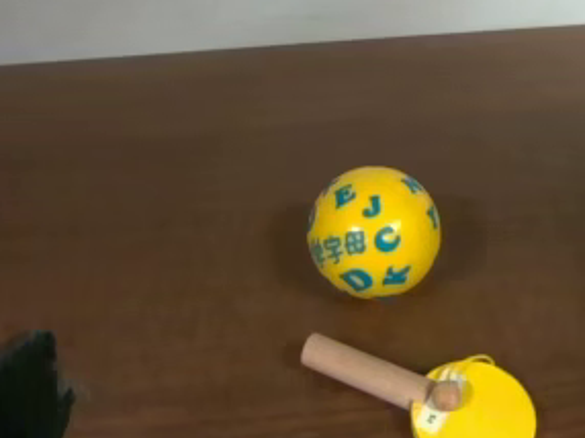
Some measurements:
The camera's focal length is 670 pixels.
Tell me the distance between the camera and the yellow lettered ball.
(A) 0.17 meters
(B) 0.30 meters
(B) 0.30 meters
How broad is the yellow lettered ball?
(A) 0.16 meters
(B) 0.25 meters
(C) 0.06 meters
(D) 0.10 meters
(C) 0.06 meters
